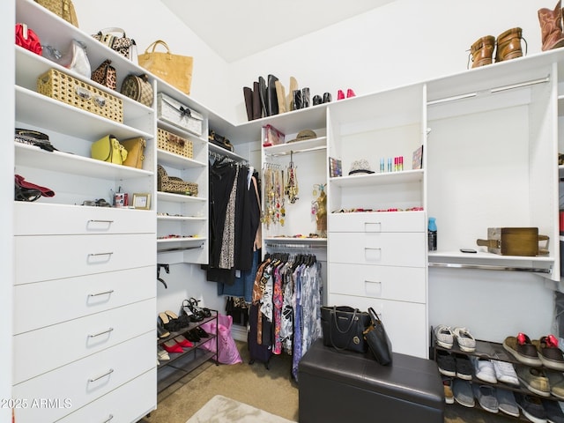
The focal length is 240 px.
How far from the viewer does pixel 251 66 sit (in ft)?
9.24

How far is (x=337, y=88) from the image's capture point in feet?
7.78

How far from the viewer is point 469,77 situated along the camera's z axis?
1.58 m

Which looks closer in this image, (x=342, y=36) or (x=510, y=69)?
(x=510, y=69)

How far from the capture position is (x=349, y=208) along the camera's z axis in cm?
224

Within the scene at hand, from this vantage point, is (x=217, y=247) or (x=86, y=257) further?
(x=217, y=247)

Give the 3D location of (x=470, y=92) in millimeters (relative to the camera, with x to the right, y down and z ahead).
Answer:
(1363, -859, 1756)

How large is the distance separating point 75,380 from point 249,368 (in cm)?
131

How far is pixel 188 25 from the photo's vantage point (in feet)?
7.94

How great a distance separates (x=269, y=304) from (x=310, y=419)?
78 cm

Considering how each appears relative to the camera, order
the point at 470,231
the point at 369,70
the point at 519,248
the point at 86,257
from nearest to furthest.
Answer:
the point at 86,257 < the point at 519,248 < the point at 470,231 < the point at 369,70

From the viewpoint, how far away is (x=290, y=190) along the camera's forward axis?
94.2 inches

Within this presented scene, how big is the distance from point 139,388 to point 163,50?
2.66 meters

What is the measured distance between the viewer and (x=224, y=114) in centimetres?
293

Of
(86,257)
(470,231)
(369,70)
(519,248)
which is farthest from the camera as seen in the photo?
(369,70)

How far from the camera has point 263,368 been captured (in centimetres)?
211

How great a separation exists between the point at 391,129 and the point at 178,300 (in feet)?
8.03

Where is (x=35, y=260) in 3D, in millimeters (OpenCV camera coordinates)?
(-1059, 210, 1042)

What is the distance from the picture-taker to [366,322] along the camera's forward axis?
162 cm

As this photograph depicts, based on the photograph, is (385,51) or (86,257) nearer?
(86,257)

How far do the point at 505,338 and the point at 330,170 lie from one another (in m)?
1.74

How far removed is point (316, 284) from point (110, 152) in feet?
5.84

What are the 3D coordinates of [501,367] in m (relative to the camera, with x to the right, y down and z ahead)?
(1.39, 0.98, 1.53)
